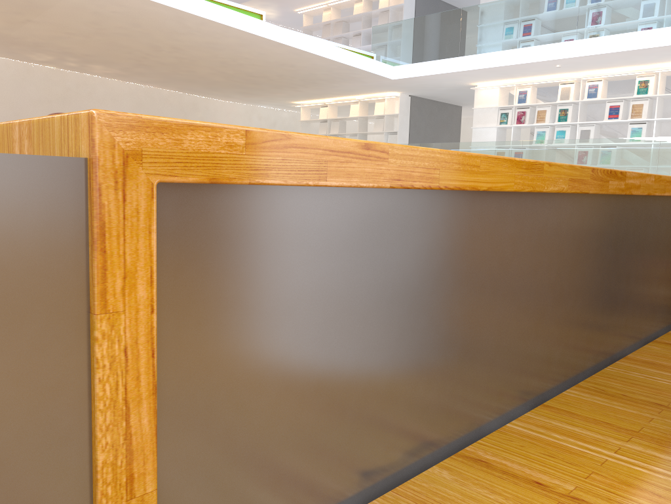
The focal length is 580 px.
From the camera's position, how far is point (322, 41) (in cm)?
881

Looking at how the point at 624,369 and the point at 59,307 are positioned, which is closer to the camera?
the point at 59,307

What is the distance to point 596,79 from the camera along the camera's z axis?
8.79 m

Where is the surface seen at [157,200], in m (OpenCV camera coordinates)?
(-0.14, -0.04, 0.45)

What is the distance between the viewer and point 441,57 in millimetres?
9317

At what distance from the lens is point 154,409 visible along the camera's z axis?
46 centimetres

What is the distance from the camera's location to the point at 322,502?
2.07 feet

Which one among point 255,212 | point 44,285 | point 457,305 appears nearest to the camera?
point 44,285

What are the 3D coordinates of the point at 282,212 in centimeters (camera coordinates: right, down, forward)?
(-5, -4, 55)

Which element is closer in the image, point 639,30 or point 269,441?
point 269,441

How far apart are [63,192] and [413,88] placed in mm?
10906

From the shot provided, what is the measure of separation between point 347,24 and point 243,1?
2.31m

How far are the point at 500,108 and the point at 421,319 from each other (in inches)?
388

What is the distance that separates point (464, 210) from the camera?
78cm

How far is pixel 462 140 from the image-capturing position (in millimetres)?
15083

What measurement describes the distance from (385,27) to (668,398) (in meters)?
9.92

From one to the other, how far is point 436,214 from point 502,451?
0.35 m

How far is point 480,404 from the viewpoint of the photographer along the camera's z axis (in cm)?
87

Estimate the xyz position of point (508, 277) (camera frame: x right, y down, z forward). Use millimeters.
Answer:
(264, 38, 887)

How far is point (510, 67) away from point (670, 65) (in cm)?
214

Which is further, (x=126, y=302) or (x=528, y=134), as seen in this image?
(x=528, y=134)

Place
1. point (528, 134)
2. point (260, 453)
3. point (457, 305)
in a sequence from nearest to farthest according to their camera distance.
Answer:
point (260, 453)
point (457, 305)
point (528, 134)

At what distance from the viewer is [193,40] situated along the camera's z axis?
8.57 metres
